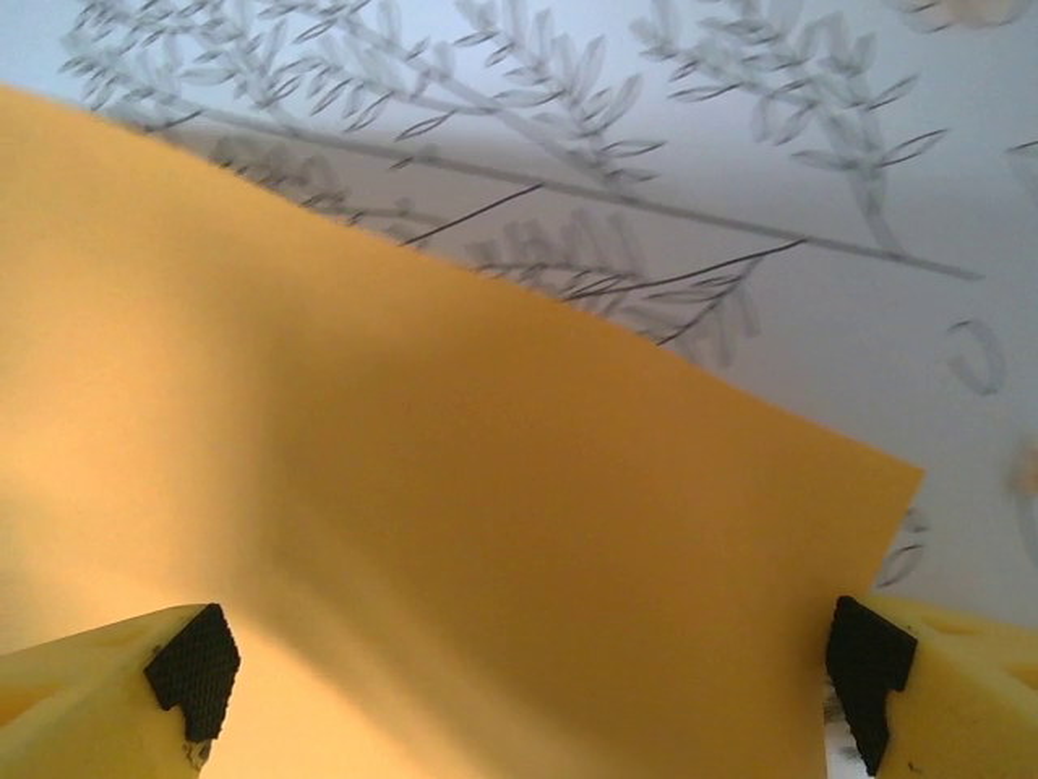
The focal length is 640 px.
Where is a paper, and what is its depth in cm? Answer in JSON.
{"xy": [592, 568], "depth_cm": 10.0}
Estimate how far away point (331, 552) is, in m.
0.11
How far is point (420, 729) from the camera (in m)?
0.11
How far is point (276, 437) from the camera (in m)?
0.11
